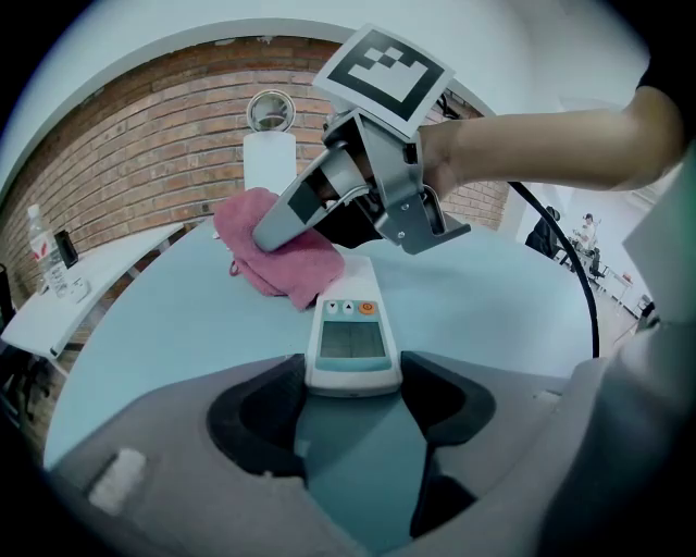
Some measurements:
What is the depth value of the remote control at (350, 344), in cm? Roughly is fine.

About 10 centimeters.

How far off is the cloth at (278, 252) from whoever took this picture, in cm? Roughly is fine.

About 15 centimeters.

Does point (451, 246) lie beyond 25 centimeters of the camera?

Yes.

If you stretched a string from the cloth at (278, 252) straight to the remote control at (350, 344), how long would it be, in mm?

About 104 millimeters, straight-line.

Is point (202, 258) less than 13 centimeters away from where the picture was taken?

No.

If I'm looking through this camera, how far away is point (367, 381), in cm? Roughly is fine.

Its depth is about 8 centimeters.

